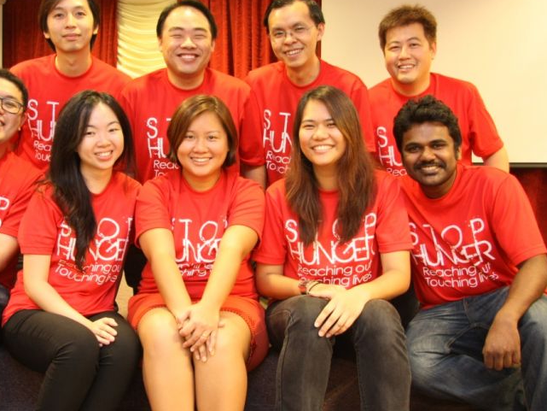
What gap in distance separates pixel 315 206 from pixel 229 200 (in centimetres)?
26

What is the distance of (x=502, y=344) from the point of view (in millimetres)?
1991

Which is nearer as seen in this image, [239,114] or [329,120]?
[329,120]

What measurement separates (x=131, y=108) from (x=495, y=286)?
136 cm

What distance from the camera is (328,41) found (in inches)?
218

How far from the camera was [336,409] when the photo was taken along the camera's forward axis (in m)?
2.28

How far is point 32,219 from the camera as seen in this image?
2.07m

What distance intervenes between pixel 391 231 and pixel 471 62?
131 inches

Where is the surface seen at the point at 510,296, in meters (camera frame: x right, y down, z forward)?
(0.66, 0.26, 2.06)

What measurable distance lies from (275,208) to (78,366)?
29.1 inches

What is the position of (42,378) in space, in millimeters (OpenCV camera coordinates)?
(-740, 553, 2226)

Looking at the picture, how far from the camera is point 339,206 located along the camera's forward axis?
6.98 ft

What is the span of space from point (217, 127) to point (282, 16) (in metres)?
0.65

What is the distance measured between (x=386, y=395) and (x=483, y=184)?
0.74m

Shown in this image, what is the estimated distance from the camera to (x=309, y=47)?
257 cm

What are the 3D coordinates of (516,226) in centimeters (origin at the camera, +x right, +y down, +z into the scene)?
(70, 6, 214)

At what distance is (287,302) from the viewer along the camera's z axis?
2.05m

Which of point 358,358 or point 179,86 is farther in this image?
point 179,86

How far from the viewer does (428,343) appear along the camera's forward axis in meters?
2.14

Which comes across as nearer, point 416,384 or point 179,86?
point 416,384

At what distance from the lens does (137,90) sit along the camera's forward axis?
8.31 feet
